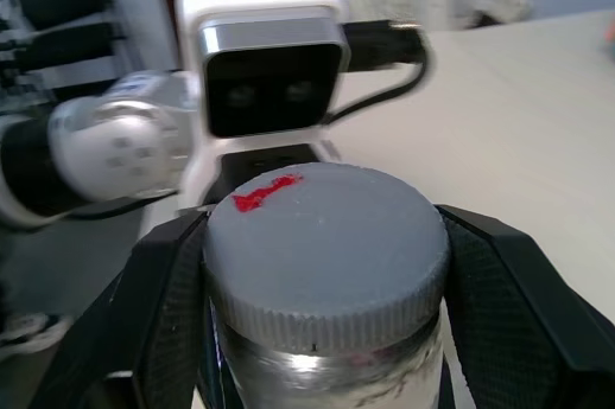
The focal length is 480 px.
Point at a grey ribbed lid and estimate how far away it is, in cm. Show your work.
Pixel: (330, 268)
Endpoints: (204, 259), (448, 259)
Span in the image = 448 − 204 = 244 px
Physical span ≈ 4.5 cm
Depth = focal length × physical span ÷ span in the image = 480 × 4.5 ÷ 244 = 8.9 cm
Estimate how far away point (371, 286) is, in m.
0.080
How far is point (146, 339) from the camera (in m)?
0.061
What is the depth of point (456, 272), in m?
0.090
